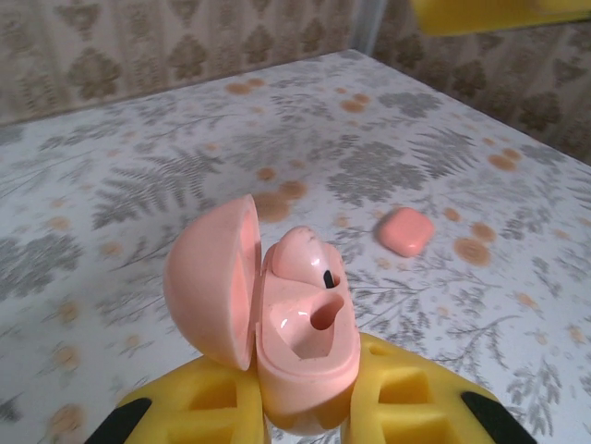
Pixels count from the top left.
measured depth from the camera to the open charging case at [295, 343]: 7 cm
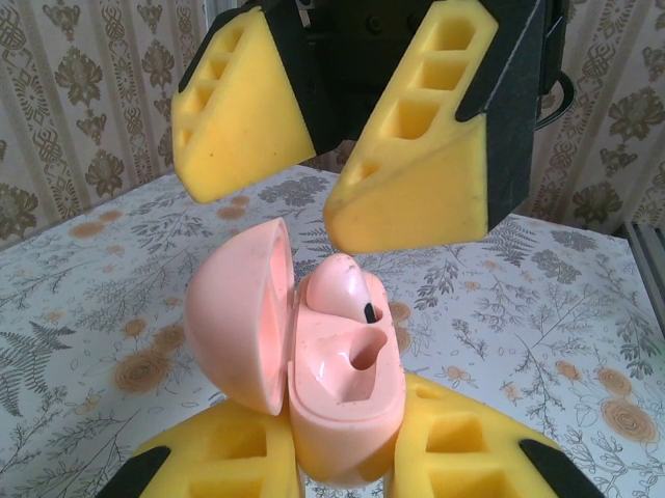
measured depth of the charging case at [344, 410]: 6 cm
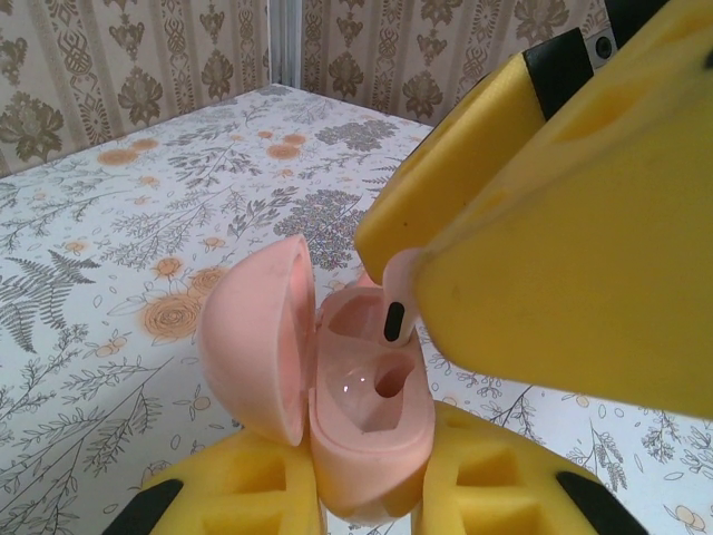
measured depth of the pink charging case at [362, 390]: 8 cm
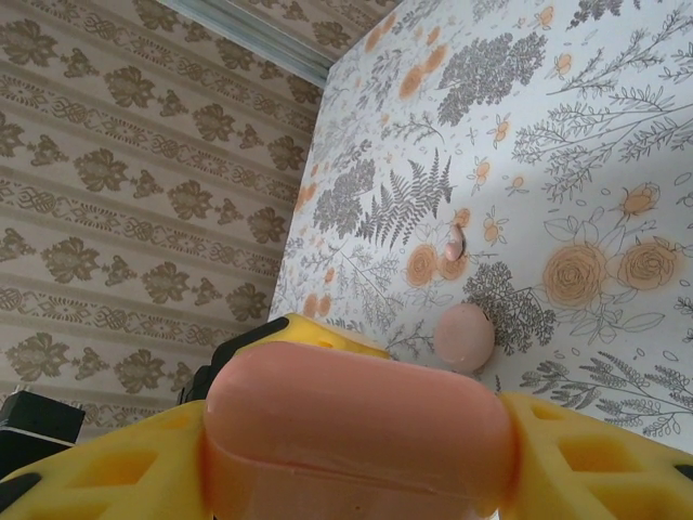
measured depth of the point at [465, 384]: 8 cm
